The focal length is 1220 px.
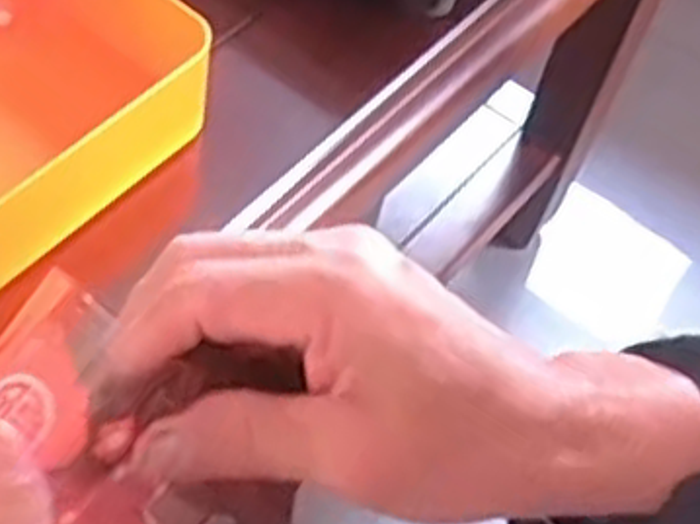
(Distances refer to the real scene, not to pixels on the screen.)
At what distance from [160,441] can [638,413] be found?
134 mm

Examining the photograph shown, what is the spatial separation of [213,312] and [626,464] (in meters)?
0.12

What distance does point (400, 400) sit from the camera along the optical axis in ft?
1.07

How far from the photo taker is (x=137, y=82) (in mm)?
587

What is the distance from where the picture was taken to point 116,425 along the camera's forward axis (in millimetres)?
325

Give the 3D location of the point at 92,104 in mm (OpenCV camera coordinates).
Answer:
(-125, -77, 582)

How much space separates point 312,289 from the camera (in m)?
0.32

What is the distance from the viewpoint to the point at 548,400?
0.35 metres

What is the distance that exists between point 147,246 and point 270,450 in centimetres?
30.3

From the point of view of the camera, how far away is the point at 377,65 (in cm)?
68.2

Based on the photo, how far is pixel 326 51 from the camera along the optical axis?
69.0cm

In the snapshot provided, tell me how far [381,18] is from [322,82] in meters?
0.06

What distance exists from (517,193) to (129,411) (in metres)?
0.80

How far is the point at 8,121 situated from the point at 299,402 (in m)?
0.30

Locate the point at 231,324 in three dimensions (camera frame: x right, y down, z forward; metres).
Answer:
(-0.032, 0.016, 0.325)

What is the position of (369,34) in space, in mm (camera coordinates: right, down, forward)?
(11, -126, 670)

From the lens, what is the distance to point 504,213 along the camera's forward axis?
1081mm

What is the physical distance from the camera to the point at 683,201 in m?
1.34
